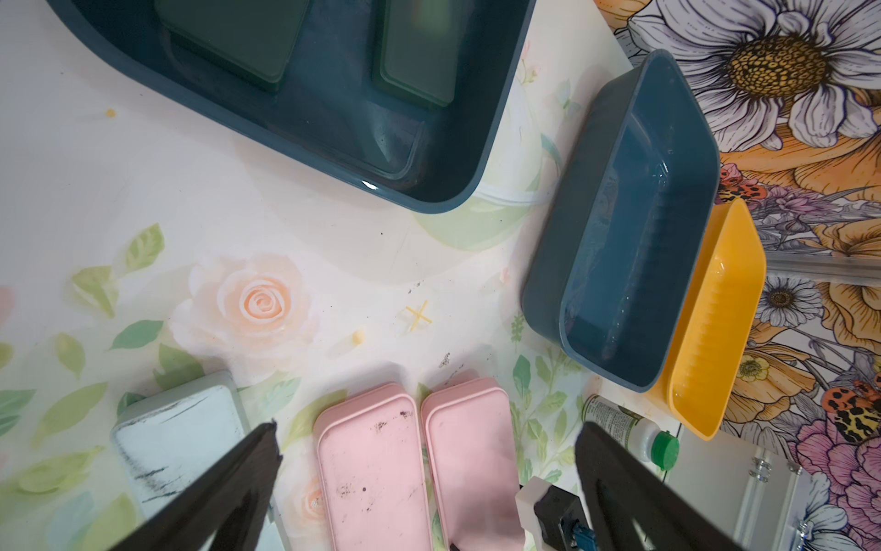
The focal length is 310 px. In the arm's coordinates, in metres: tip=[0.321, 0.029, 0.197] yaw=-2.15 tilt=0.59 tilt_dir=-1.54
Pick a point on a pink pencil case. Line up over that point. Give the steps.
Pink pencil case: at (368, 442)
Spot straight below the gripper: (323, 303)
Error right in the picture ≈ 0.025 m
Error up in the picture ≈ -0.107 m
Picture right, in the arm's axes = (cos(yaw), sin(yaw)) = (cos(-2.15), sin(-2.15)) = (-0.547, -0.837)
Picture up, in the arm's axes = (-sin(yaw), cos(yaw)) = (0.837, -0.547)
Move = error right × picture right + error up × picture up = 0.025 × (-0.547, -0.837) + (-0.107) × (0.837, -0.547) = (-0.103, 0.038) m
Goal = tip + move = (0.321, 0.029) + (-0.103, 0.038) = (0.218, 0.067) m
Length of the move = √((-0.103)² + 0.038²) = 0.110 m
Lined up before moving (within 0.02 m)? 0.110 ≥ 0.02, so no
